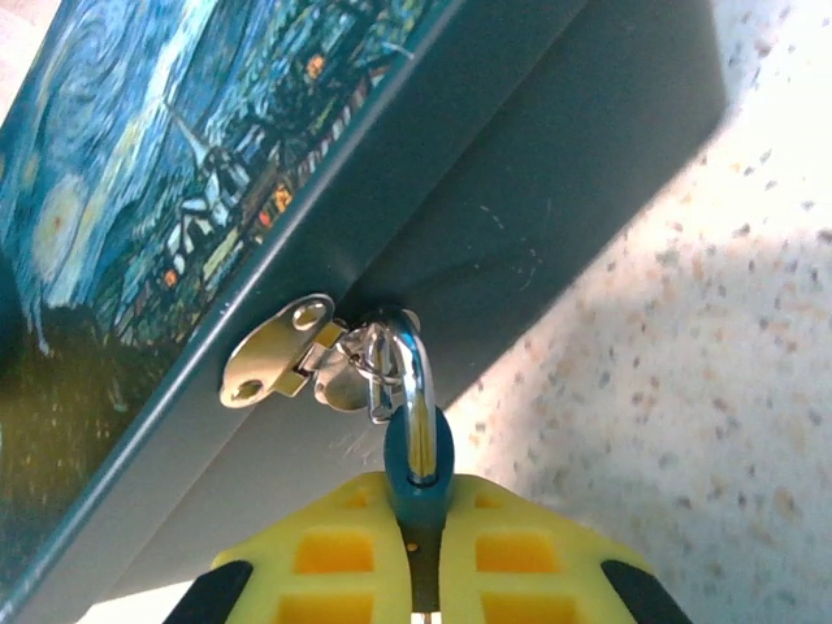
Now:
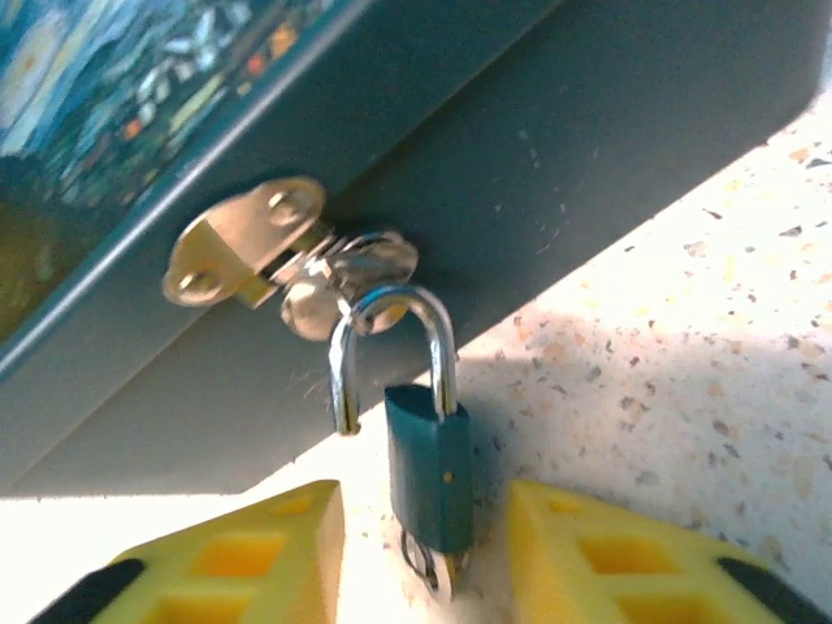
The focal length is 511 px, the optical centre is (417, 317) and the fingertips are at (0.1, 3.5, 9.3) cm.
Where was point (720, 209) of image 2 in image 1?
[680, 221]
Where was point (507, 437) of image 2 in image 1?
[540, 447]
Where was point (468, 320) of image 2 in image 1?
[472, 359]
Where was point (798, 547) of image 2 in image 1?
[805, 494]
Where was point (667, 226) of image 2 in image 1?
[639, 243]
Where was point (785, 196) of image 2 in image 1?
[731, 202]
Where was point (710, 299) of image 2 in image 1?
[688, 298]
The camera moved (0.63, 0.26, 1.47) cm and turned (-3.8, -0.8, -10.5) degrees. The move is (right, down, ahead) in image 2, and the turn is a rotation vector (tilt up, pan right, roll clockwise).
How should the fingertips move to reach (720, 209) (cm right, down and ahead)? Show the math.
In image 1: (680, 221)
Lens distortion: small
Corrected for the turn = (680, 221) rotated by (3.8, 0.8, 10.5) degrees = (709, 236)
Shift in y = 236 − 209 = 27 px
Pixels from centre = 236 − 317 = -81 px
Depth = (focal length × move down − pixels from centre × move ahead) / shift = (511 × 0.26 − (-81) × 1.47) / 27 = (132.86 − (-119.07)) / 27 = 251.93 / 27 = 9.3 cm
Right of the camera = (x − centre x) × depth / focal length = (720 − 417) × 9.3 / 511 = 5.5 cm
Down from the camera = (y − centre y) × depth / focal length = (209 − 317) × 9.3 / 511 = -2.0 cm
From the fingertips = (right, down, depth) − fingertips = (5.5, -2.0, 9.3) − (0.1, 3.5, 9.3) = (5.4, -5.5, 0.0) cm
Would closing now pinch that exact spot? no
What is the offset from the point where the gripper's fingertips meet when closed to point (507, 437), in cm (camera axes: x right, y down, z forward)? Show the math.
In image 1: (540, 447)
Lens distortion: small
Corrected for the turn = (540, 447) rotated by (3.8, 0.8, 10.5) degrees = (523, 432)
Shift in x = 523 − 507 = 16 px
Pixels from centre = 523 − 417 = 106 px
Depth = (focal length × move right − pixels from centre × move ahead) / shift = (511 × 0.63 − 106 × 1.47) / 16 = (321.93 − 155.82) / 16 = 166.11 / 16 = 10.4 cm
Right of the camera = (x − centre x) × depth / focal length = (507 − 417) × 10.4 / 511 = 1.8 cm
Down from the camera = (y − centre y) × depth / focal length = (437 − 317) × 10.4 / 511 = 2.4 cm
From the fingertips = (right, down, depth) − fingertips = (1.8, 2.4, 10.4) − (0.1, 3.5, 9.3) = (1.7, -1.1, 1.1) cm
Would closing now pinch that exact spot? maybe
